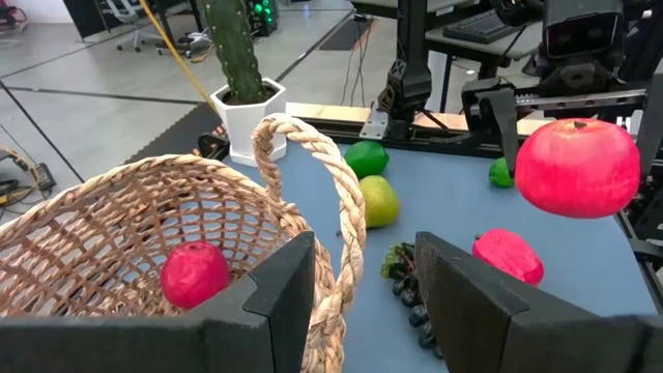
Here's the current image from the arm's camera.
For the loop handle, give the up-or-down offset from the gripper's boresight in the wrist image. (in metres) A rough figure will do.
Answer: In end-effector coordinates, the vertical delta from the gripper's pointing axis to the loop handle is 0.02 m up.
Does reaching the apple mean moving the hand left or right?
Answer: Relative to the gripper, the apple is on the right.
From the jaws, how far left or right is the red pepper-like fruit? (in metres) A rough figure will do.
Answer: The lateral shift required before the jaws line up with the red pepper-like fruit is 0.20 m to the right.
